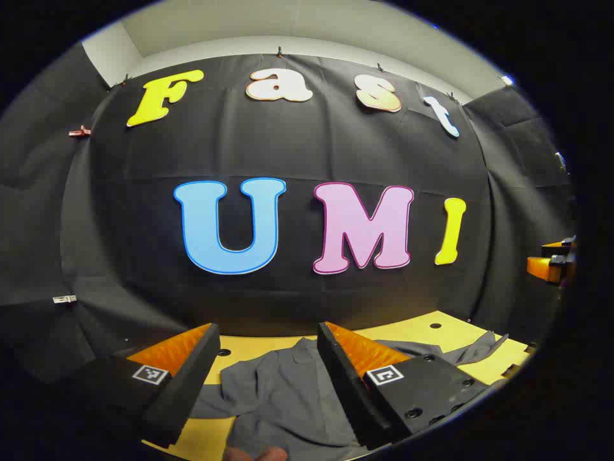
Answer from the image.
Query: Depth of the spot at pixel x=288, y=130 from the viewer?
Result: About 57.8 cm
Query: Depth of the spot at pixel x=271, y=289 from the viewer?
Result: About 60.5 cm
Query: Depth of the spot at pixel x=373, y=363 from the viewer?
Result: About 7.9 cm
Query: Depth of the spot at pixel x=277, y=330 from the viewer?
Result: About 67.1 cm
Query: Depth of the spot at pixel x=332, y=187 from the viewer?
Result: About 59.9 cm
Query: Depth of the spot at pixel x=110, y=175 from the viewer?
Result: About 45.0 cm
